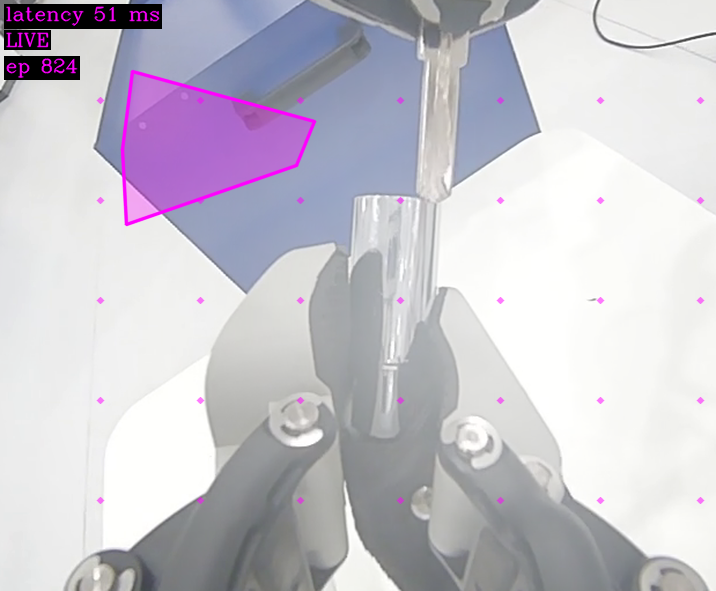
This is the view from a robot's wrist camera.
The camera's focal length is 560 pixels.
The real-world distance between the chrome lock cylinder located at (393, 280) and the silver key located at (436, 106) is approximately 4 cm.
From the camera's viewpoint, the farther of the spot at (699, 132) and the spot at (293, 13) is the spot at (699, 132).
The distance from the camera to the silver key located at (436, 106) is 12 cm.
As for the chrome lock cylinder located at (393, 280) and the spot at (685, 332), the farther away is the spot at (685, 332).
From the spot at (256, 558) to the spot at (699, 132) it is 148 cm.
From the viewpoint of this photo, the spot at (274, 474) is 8 cm away.
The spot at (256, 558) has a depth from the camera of 7 cm.
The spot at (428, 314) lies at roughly 11 cm from the camera.
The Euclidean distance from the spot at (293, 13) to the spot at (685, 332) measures 42 cm.
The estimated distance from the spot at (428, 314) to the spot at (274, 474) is 5 cm.
